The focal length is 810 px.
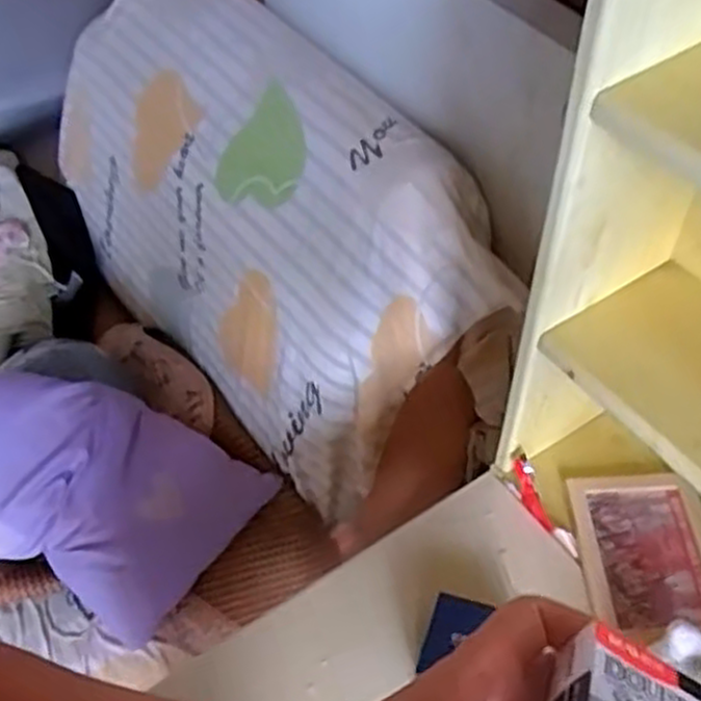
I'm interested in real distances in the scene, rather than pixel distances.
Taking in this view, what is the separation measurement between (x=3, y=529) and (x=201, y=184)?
0.55 metres

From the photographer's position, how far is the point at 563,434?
33.74 inches

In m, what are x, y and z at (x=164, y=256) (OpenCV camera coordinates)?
(-0.288, -0.141, 1.267)

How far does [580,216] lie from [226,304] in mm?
691

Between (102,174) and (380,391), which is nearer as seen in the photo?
(380,391)

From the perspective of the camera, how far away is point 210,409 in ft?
3.98

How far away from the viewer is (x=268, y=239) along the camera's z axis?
108.7 centimetres

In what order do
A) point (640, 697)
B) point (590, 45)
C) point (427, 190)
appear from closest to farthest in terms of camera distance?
point (640, 697), point (590, 45), point (427, 190)

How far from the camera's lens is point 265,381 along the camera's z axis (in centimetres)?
114.1

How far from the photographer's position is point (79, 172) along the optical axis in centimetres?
148.0

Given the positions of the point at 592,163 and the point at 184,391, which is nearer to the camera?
the point at 592,163

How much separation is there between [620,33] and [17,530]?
938 millimetres

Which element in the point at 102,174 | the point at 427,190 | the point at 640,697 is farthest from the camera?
the point at 102,174

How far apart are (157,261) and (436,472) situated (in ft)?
1.81

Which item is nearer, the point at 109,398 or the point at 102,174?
the point at 109,398

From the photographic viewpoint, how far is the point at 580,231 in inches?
23.17

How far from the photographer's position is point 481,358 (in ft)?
3.67

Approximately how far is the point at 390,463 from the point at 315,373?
0.28 meters

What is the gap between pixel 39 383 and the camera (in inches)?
43.82

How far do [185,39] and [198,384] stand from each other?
1.665 feet

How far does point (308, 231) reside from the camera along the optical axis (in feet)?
3.42

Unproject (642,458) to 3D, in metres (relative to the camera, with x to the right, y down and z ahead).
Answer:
(0.305, 0.116, 0.855)

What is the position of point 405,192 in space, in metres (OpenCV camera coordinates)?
(0.062, -0.180, 0.973)
